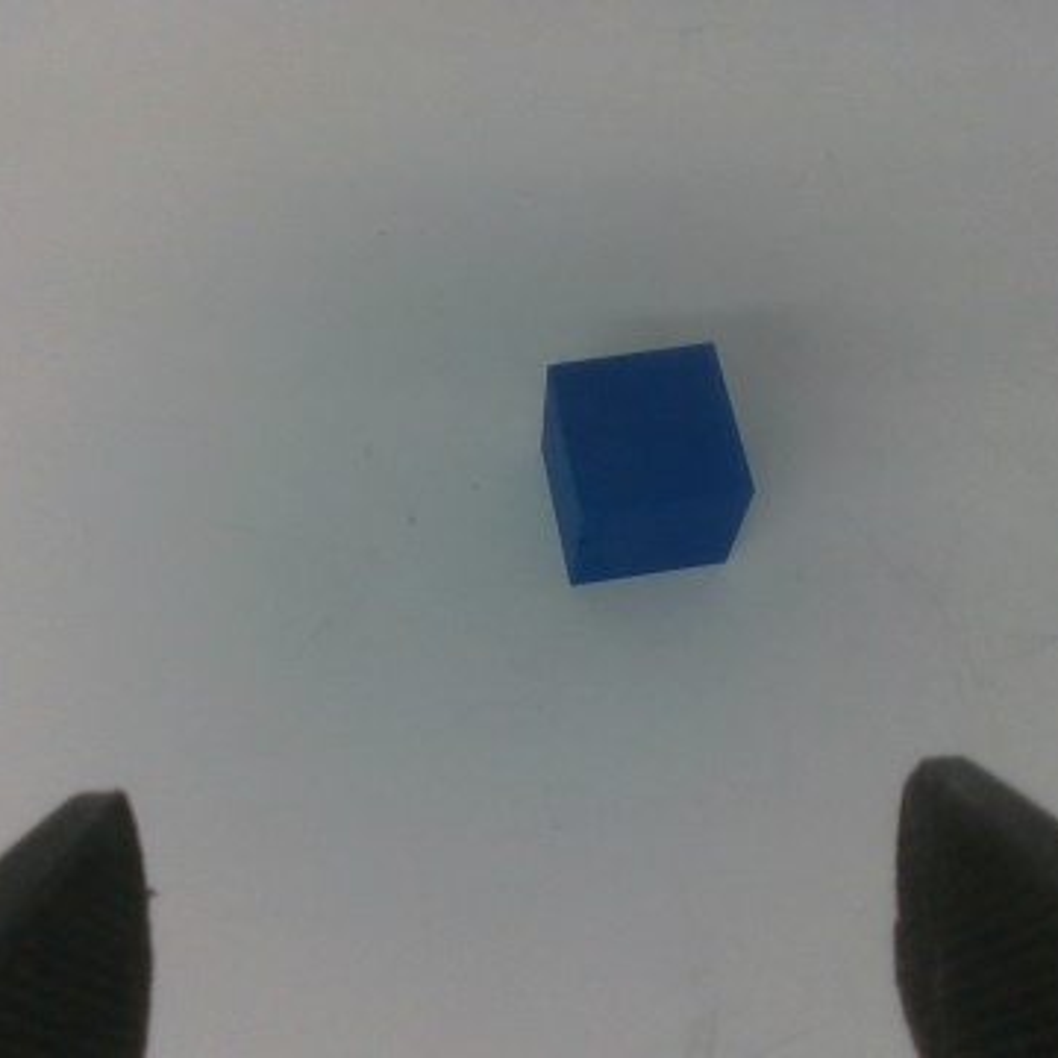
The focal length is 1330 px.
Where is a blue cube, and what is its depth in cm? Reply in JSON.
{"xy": [648, 465], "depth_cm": 36.4}
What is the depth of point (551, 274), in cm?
45.7
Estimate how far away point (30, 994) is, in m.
0.091
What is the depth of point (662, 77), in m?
0.495
